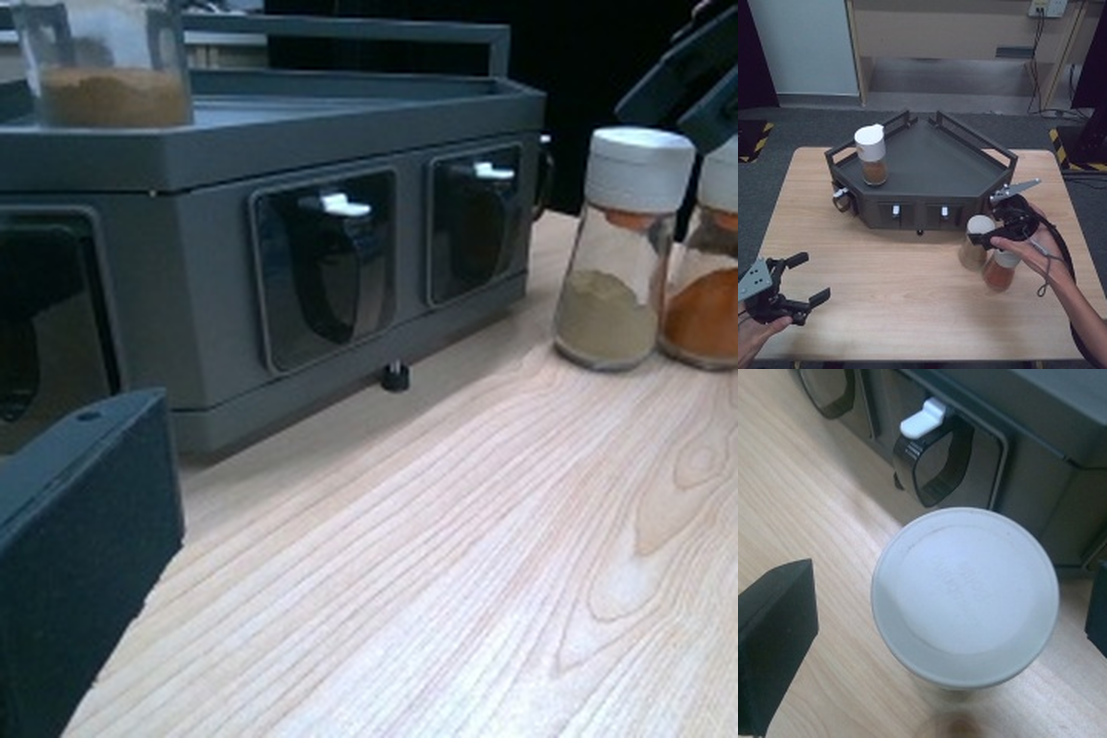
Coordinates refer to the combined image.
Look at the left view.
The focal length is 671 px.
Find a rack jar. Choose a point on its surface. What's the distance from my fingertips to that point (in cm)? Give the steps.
Where the fingertips would meet: at (483, 414), depth ≈ 11.4 cm
Rack jar: at (103, 60), depth ≈ 25.9 cm
Forward = object depth - fingertip depth = 25.9 - 11.4 = 14.5 cm
Right of the fingertips ≈ -13.6 cm
Down from the fingertips ≈ -12.9 cm
Straight-line distance = √(forward² + right² + down²) = √(14.5² + (-13.6)² + (-12.9)²) = 23.7 cm
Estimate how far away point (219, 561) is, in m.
0.273
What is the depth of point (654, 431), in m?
0.381
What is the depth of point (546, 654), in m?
0.240
